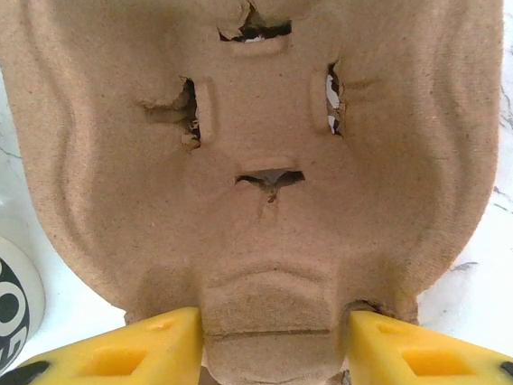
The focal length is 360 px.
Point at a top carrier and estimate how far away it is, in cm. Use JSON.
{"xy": [256, 150], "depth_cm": 12.0}
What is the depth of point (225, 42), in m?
0.112
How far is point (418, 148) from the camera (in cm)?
8.4
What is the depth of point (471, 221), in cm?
8.0
